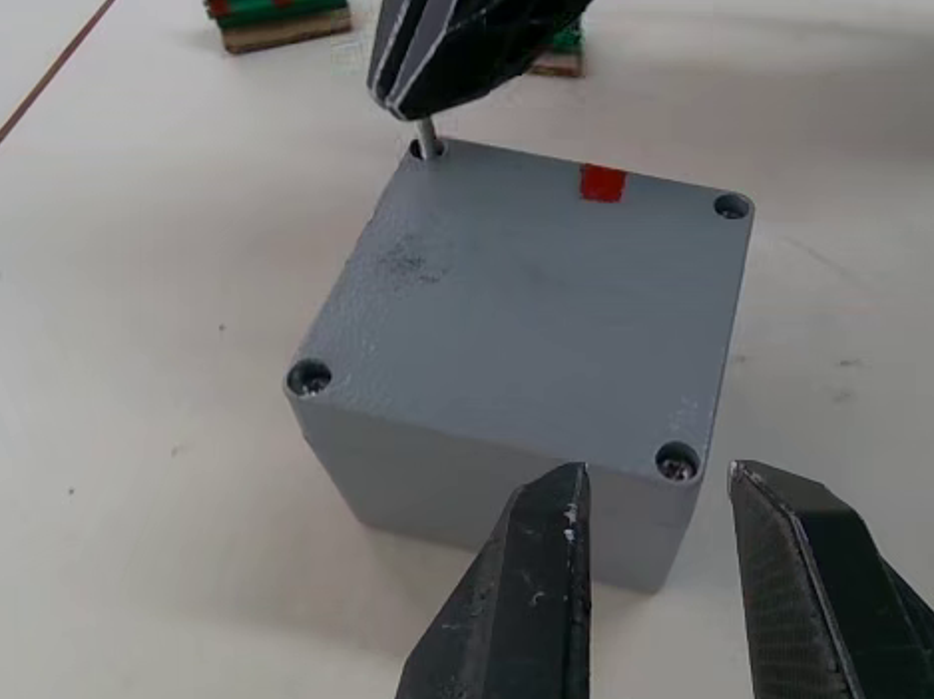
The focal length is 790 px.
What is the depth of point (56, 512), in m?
0.18
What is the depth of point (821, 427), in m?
0.20
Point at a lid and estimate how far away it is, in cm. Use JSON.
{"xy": [528, 287], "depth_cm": 14.8}
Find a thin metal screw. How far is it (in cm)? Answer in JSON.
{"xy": [423, 144], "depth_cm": 16.4}
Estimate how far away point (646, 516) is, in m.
0.14
